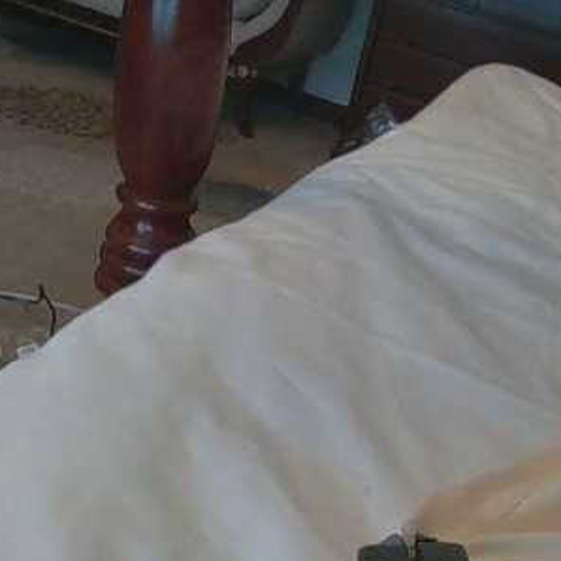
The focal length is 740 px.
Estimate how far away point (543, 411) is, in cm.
37.1
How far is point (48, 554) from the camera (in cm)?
20.8
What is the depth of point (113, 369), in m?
0.286
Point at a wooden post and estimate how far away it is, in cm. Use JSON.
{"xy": [172, 55], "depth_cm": 62.4}
